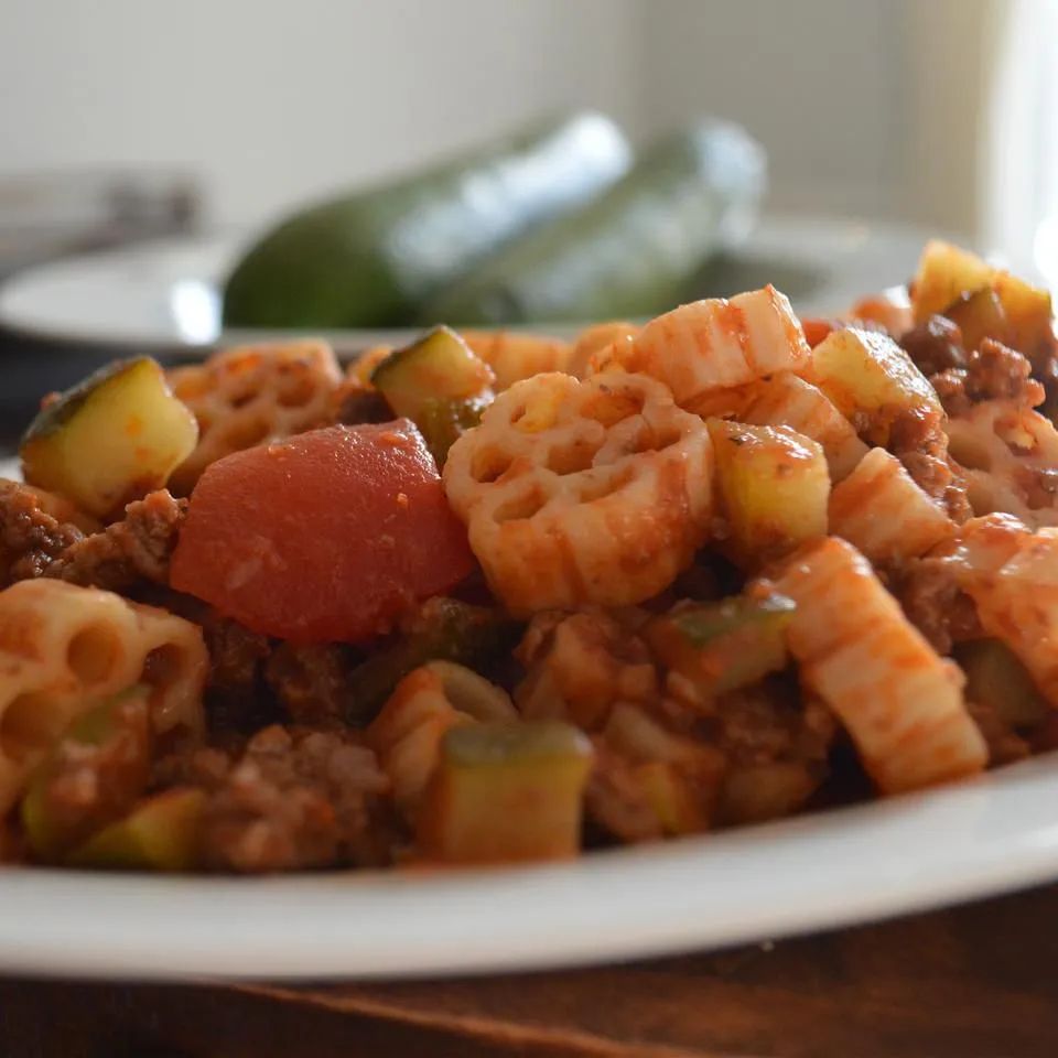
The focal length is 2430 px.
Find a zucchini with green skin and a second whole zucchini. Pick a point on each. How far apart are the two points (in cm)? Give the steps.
Zucchini with green skin: at (419, 229), depth ~ 61.2 cm
Second whole zucchini: at (622, 239), depth ~ 60.8 cm
Offset in the image plane ~ 5.1 cm
Depth offset = 61.2 - 60.8 = 0.4 cm
Distance = sqrt(offset in the image plane**2 + depth offset**2) = sqrt(5.1**2 + 0.4**2) = 5.1 cm
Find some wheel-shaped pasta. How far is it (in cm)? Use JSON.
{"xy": [583, 490], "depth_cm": 22.9}
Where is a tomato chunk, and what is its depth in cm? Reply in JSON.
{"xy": [322, 533], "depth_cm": 23.3}
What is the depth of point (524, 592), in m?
0.23
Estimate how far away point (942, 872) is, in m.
0.18
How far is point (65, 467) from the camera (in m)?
0.26
